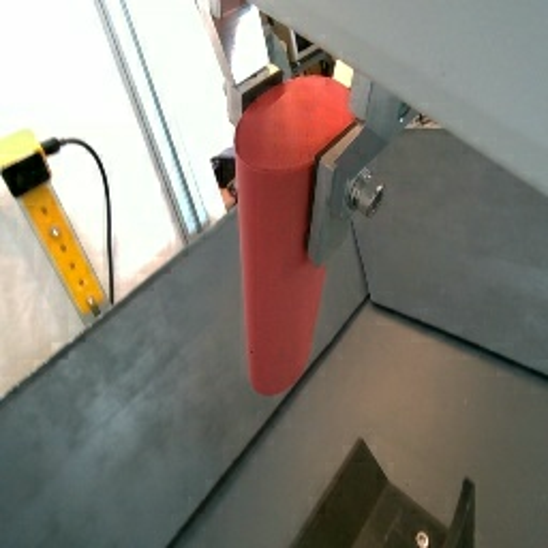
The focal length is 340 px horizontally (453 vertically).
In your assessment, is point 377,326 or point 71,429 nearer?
point 71,429

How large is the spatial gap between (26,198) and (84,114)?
12.6cm

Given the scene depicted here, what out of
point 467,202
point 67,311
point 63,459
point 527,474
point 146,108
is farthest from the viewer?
point 146,108

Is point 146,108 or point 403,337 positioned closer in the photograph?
point 403,337

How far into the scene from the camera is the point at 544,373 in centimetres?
34.5

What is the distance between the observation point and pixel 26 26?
42.1 centimetres

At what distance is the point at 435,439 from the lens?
0.342 m

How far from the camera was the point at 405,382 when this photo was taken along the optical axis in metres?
0.399

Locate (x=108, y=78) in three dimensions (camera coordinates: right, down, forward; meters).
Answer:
(-0.227, -0.212, 0.473)

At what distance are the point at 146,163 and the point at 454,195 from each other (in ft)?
1.437

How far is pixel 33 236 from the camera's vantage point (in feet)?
1.439

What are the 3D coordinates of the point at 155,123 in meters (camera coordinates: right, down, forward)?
(-0.168, -0.172, 0.497)

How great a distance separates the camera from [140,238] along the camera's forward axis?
518 mm

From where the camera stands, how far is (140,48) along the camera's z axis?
0.478 m

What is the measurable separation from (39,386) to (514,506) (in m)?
0.477

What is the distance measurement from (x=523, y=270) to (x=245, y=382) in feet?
1.101

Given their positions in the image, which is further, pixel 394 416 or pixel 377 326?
pixel 377 326

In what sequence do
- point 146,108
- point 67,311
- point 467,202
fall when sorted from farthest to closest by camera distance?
point 146,108 > point 67,311 > point 467,202

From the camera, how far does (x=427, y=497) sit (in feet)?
1.016

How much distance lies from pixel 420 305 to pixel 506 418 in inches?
5.64

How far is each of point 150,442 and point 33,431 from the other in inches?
4.79

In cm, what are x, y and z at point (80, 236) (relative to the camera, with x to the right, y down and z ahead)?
(-26.5, -4.2, 47.1)

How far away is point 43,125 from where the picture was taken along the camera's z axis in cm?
44.1
